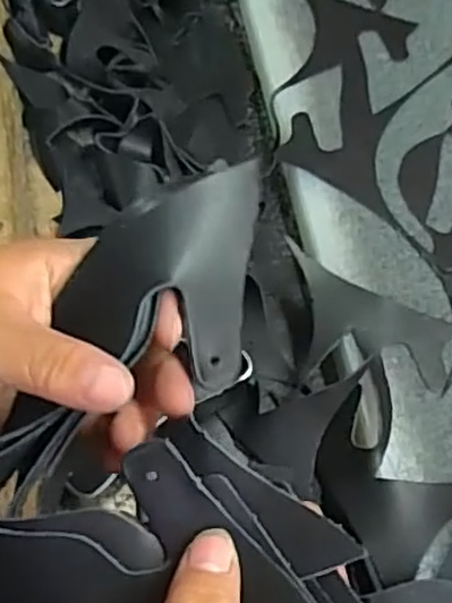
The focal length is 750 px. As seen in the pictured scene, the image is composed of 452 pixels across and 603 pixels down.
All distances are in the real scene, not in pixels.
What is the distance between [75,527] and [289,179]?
0.370m

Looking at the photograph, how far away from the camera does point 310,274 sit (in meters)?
0.502

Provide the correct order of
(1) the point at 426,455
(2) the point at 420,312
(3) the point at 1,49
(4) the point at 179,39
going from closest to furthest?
1. (1) the point at 426,455
2. (2) the point at 420,312
3. (3) the point at 1,49
4. (4) the point at 179,39

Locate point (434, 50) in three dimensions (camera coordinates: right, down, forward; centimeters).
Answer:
(17.1, -20.4, 61.9)

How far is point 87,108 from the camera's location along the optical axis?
0.568 metres

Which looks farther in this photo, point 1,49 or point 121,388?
point 1,49

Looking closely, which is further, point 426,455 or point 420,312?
point 420,312

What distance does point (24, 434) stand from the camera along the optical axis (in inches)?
10.70

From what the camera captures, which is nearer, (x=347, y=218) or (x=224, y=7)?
(x=347, y=218)

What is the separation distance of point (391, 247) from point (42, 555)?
0.349m

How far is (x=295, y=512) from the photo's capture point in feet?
0.806

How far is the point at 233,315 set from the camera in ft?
0.916

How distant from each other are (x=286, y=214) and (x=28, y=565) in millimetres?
395

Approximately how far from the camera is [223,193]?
0.278 m

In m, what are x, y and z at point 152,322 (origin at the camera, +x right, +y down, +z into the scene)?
(-0.026, 0.008, 0.270)

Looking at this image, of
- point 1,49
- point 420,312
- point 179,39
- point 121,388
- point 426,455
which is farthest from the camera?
point 179,39

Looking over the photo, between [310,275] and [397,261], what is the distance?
0.063 metres

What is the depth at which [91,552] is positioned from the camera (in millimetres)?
241

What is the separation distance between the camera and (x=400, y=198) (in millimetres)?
544

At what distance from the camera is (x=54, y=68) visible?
0.597m

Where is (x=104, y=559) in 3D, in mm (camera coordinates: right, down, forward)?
(-40, 84, 241)

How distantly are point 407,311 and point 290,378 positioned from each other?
0.091 metres
